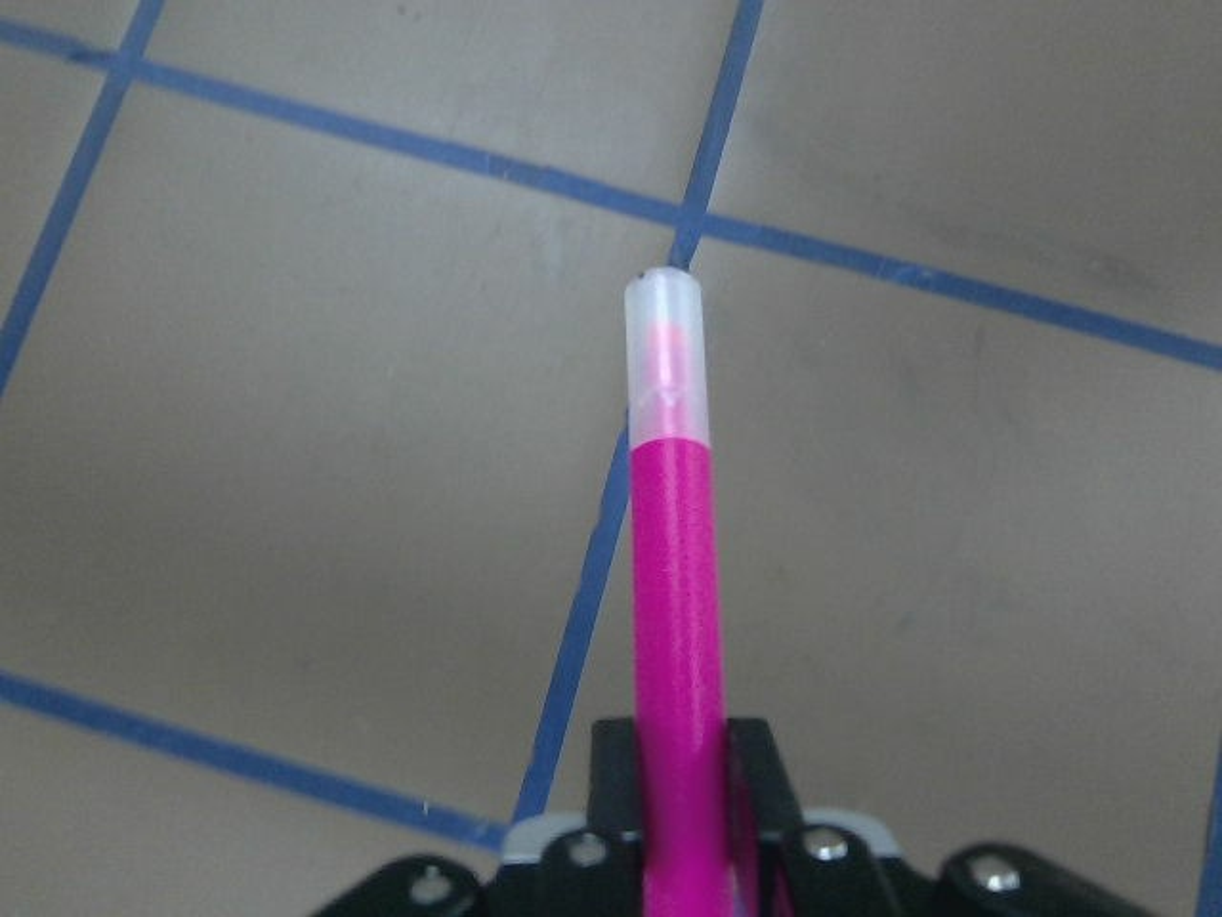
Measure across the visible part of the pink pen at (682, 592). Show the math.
Real size ≈ 1.5 cm
Edge pixels: (635, 594), (717, 591)
Size in the image = √((717 − 635)² + (594 − 591)²) = 82 px
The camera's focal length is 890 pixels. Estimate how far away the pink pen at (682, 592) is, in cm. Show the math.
Distance from the camera = focal length × real size / size in the image = 890 × 1.5 / 82 = 16.3 cm
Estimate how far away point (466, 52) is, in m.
0.36
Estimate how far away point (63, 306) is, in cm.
34.2
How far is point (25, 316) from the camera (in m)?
0.34
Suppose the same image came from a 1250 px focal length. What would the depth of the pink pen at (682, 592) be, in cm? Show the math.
Distance from the camera = focal length × real size / size in the image = 1250 × 1.5 / 82 = 22.9 cm
